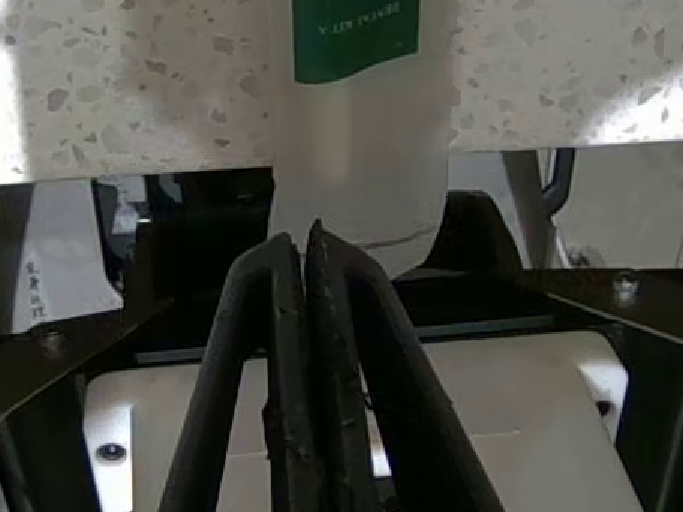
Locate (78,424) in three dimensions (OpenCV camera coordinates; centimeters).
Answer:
(-9.9, 6.3, 35.7)

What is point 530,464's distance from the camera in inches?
12.35

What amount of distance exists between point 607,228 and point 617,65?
1.100 metres

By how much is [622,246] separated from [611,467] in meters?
1.024

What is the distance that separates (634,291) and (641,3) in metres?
0.197

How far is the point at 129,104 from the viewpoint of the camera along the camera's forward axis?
0.664 ft

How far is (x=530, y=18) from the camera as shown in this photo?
0.670 ft

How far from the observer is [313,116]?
19.6cm

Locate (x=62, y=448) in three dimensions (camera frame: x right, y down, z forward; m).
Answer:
(-0.105, 0.072, 0.355)

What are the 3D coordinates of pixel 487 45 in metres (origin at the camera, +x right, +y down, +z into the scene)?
(0.029, -0.042, 0.206)

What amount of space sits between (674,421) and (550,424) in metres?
0.073

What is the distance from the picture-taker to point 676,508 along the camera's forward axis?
395 mm

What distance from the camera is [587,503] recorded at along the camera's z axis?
0.986ft

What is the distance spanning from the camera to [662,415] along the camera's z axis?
37.6 cm

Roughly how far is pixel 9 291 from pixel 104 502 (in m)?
0.623

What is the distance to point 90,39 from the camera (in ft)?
0.634

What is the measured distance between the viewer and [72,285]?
0.952 m
